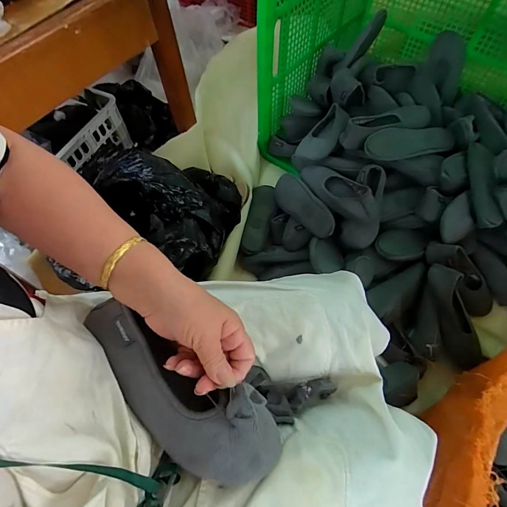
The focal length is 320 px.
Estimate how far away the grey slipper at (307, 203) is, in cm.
87.1
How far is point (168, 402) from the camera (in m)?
0.284
